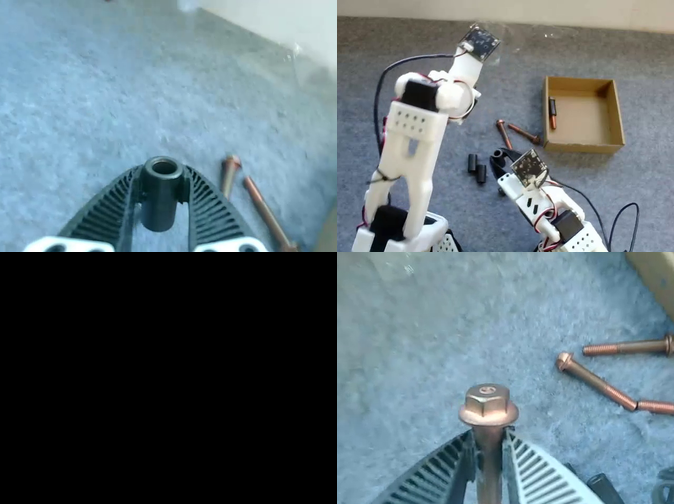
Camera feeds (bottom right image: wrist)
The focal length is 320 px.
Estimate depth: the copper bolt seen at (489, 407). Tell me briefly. The distance between the lens and the copper bolt seen at (489, 407) is 11.2 centimetres.
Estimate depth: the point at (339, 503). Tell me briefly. The distance between the lens and the point at (339, 503) is 31.1 centimetres.
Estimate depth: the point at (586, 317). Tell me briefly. The distance between the lens and the point at (586, 317) is 28.4 centimetres.
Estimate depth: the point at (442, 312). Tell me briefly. The distance between the lens and the point at (442, 312) is 31.0 centimetres.
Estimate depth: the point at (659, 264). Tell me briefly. The distance between the lens and the point at (659, 264) is 24.3 centimetres.
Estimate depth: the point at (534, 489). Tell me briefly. The distance between the lens and the point at (534, 489) is 8.8 centimetres.
